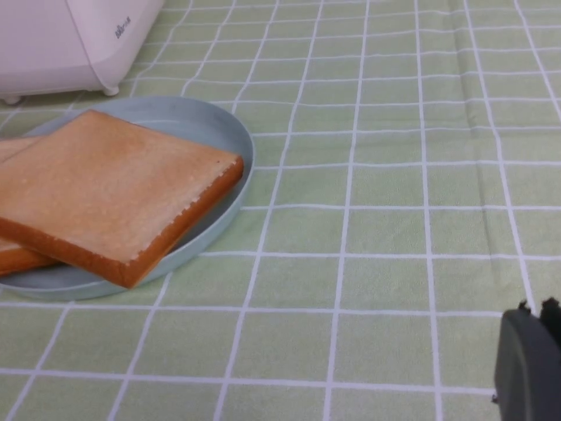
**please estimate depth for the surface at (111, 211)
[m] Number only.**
0.288

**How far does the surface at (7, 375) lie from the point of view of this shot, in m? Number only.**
0.271

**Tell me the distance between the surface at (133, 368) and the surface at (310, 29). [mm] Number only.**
369

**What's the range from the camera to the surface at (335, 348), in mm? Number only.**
249

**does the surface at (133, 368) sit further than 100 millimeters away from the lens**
yep

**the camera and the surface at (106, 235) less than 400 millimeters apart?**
yep

